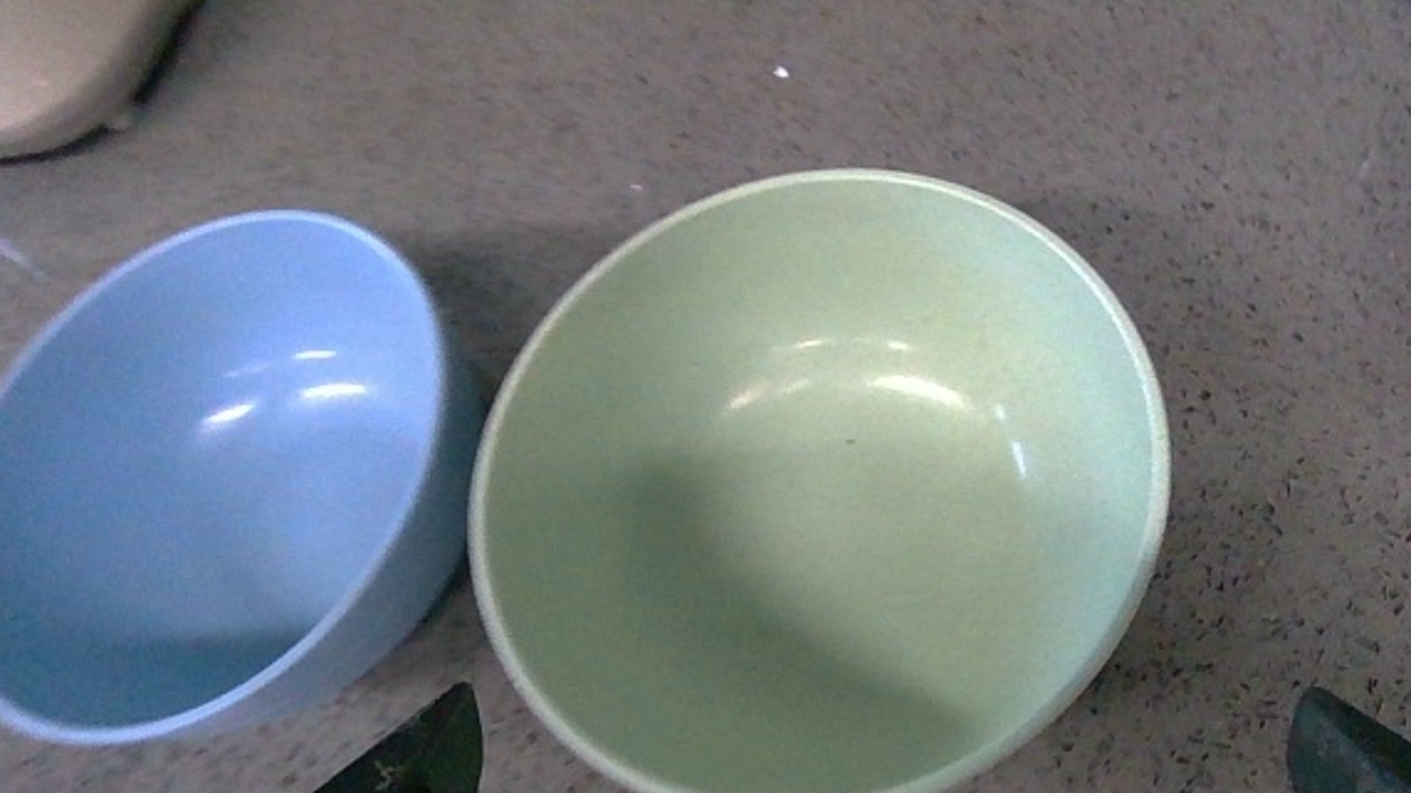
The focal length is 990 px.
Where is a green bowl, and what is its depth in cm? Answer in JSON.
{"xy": [821, 478], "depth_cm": 23.6}
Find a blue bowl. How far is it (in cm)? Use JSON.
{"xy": [233, 440], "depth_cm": 27.8}
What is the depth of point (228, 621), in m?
0.26
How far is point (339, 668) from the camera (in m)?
0.20
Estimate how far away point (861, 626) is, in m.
0.22
